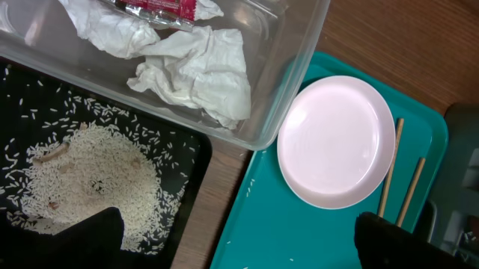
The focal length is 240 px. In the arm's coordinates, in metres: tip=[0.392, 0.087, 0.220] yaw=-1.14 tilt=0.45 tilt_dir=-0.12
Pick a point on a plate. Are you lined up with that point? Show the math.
Plate: pixel (337, 137)
Going straight down, the gripper lands at: (197, 148)
Offset right in the picture ≈ 0.201 m
Offset up in the picture ≈ 0.012 m
Picture right, in the arm's axes = (cos(yaw), sin(yaw)) = (cos(-1.14), sin(-1.14)) = (0.418, -0.909)
Picture up, in the arm's axes = (-sin(yaw), cos(yaw)) = (0.909, 0.418)
Move = offset right × picture right + offset up × picture up = 0.201 × (0.418, -0.909) + 0.012 × (0.909, 0.418) = (0.095, -0.178) m
New position = tip + move = (0.392, 0.087) + (0.095, -0.178) = (0.487, -0.091) m
Distance to move = √(0.095² + (-0.178)²) = 0.202 m
Lined up (within 0.02 m)? 0.202 ≥ 0.02, so no
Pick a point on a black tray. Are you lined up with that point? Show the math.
Black tray: pixel (20, 87)
Going straight down, the gripper lands at: (197, 148)
Offset right in the picture ≈ -0.189 m
Offset up in the picture ≈ 0.072 m
Picture right, in the arm's axes = (cos(yaw), sin(yaw)) = (cos(-1.14), sin(-1.14)) = (0.418, -0.909)
Picture up, in the arm's axes = (-sin(yaw), cos(yaw)) = (0.909, 0.418)
Move = offset right × picture right + offset up × picture up = -0.189 × (0.418, -0.909) + 0.072 × (0.909, 0.418) = (-0.014, 0.202) m
New position = tip + move = (0.392, 0.087) + (-0.014, 0.202) = (0.378, 0.289) m
Distance to move = √((-0.014)² + 0.202²) = 0.202 m
Lined up (within 0.02 m)? 0.202 ≥ 0.02, so no
